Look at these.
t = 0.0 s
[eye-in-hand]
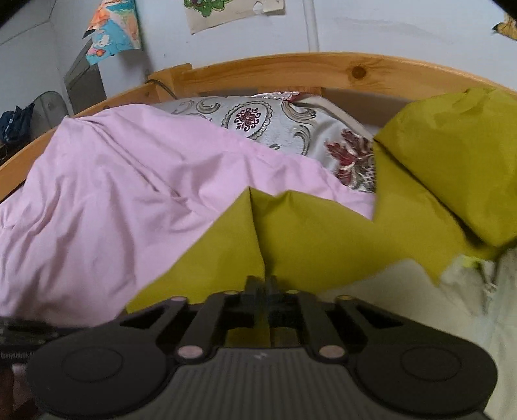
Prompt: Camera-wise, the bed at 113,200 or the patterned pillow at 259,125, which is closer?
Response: The bed

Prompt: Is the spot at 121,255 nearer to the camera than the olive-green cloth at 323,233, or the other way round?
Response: The olive-green cloth at 323,233

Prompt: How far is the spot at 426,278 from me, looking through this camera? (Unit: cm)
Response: About 13.1 cm

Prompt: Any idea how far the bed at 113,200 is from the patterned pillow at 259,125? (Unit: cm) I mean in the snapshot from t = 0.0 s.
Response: About 21.3 cm

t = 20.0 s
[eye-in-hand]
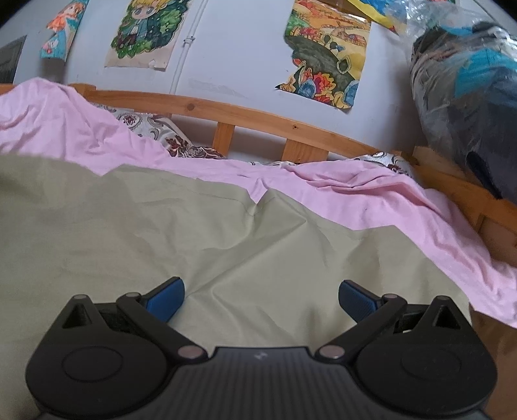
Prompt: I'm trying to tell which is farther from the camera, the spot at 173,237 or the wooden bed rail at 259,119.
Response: The wooden bed rail at 259,119

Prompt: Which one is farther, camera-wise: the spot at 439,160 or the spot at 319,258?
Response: The spot at 439,160

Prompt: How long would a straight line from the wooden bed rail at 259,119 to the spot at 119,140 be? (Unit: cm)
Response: About 35.6 cm

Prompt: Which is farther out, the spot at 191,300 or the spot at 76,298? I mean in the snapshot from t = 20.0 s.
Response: The spot at 191,300

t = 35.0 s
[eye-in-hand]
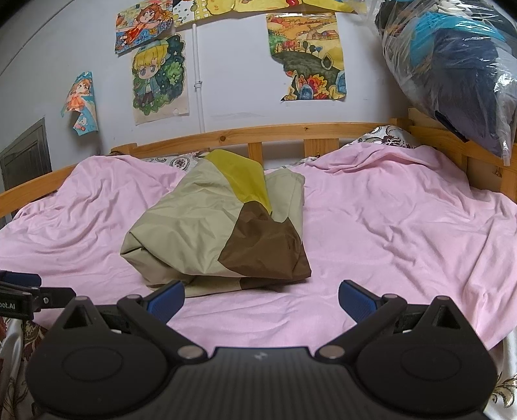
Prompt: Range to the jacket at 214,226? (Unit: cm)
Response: About 34.9 cm

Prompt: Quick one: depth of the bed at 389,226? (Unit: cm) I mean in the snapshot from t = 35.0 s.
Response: About 37.2 cm

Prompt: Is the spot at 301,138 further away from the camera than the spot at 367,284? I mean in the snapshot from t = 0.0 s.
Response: Yes

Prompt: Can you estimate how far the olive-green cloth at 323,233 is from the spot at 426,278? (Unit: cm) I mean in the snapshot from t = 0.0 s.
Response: About 8.7 cm

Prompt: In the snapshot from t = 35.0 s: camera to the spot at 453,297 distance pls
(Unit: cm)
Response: About 19.7 cm

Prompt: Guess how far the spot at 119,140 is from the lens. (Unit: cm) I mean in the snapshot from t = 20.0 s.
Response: About 44.5 cm

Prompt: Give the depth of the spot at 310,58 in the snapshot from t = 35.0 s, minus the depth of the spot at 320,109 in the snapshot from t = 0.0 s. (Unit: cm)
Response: 41.2 cm

